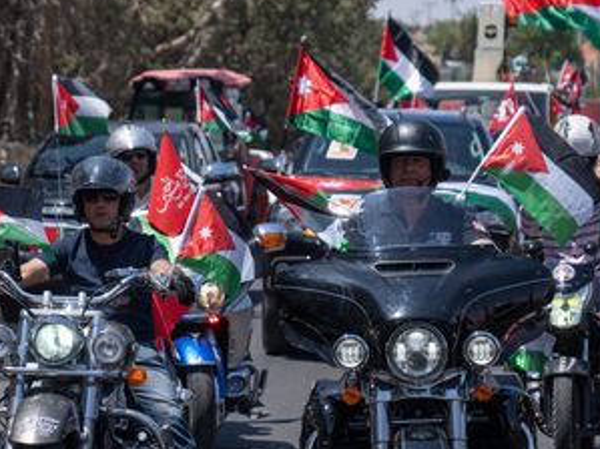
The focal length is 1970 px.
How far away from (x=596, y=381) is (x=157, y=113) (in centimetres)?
3018

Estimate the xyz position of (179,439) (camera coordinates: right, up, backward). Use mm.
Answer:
(-508, -911, -8334)

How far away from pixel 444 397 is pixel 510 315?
0.46m

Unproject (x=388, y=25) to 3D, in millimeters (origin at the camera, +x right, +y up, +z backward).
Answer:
(855, 1932, -19080)

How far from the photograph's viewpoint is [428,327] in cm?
681

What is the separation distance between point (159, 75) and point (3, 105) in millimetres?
4157

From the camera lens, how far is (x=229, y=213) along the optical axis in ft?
34.8

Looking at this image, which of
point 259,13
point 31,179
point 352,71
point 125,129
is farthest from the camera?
point 352,71

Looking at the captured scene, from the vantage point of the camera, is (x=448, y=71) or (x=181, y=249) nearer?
(x=181, y=249)

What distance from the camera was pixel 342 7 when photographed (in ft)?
186

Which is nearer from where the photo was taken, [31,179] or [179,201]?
[179,201]

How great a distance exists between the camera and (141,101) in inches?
1547

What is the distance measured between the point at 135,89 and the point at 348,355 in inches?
1289

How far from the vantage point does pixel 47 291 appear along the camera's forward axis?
816 cm

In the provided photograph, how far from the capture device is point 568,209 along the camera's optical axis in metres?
9.15

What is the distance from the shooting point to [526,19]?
739 inches

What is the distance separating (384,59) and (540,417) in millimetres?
9401

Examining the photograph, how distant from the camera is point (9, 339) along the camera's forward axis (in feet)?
26.1

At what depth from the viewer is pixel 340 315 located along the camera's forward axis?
701 centimetres

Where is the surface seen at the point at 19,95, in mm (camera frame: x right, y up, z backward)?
(-6108, 2814, -43219)

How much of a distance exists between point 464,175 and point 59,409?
9873 millimetres

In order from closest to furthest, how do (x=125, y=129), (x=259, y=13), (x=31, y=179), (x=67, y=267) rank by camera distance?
(x=67, y=267) → (x=125, y=129) → (x=31, y=179) → (x=259, y=13)

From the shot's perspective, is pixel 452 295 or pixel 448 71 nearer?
pixel 452 295
